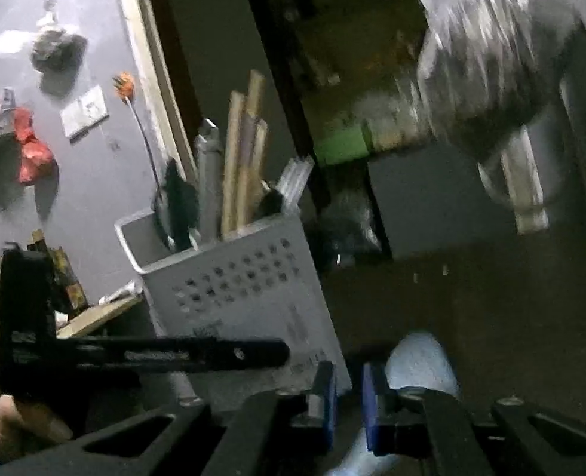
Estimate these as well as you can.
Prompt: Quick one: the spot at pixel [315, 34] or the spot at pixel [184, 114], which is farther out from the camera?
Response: spot at pixel [315, 34]

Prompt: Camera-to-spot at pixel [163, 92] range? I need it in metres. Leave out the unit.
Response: 1.07

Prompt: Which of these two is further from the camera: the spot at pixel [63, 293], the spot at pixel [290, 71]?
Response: spot at pixel [290, 71]

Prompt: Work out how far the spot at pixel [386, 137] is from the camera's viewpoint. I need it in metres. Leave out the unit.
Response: 2.16

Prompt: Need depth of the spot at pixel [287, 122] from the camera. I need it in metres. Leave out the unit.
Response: 2.24

